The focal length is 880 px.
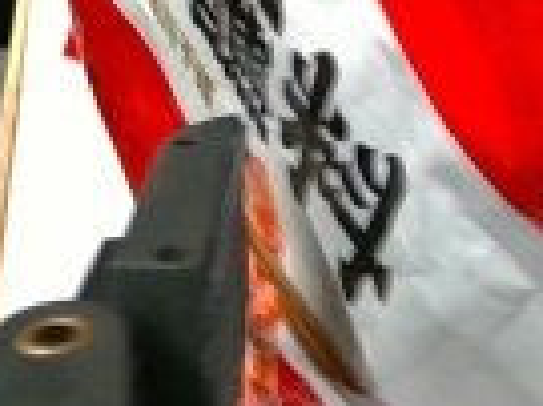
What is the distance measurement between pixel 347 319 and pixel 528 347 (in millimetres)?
39

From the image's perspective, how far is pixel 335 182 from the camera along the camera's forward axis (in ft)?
0.347

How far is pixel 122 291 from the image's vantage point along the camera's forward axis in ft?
0.253

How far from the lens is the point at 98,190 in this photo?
303mm

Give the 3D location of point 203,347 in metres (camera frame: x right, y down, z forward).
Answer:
(-0.006, 0.012, 0.077)

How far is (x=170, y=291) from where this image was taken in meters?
0.076

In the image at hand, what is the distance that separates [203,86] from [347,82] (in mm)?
38

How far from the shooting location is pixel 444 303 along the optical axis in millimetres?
98

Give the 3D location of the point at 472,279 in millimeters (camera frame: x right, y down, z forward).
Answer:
(21, 8, 93)

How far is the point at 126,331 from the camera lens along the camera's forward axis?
72 millimetres

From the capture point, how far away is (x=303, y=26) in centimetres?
10.2

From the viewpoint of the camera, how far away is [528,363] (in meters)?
0.079

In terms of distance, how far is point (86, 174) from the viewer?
0.311 metres

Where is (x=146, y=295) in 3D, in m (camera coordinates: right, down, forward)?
(-0.011, 0.008, 0.076)
